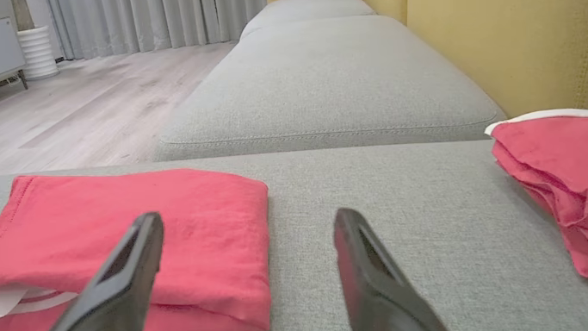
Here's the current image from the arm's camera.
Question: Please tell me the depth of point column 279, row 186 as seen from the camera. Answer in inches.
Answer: Roughly 14.7 in

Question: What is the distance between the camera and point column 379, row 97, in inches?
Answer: Roughly 26.3 in

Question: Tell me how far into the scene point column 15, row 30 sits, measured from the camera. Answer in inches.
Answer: Roughly 114.1 in

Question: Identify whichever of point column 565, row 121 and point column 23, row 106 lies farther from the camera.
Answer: Point column 23, row 106

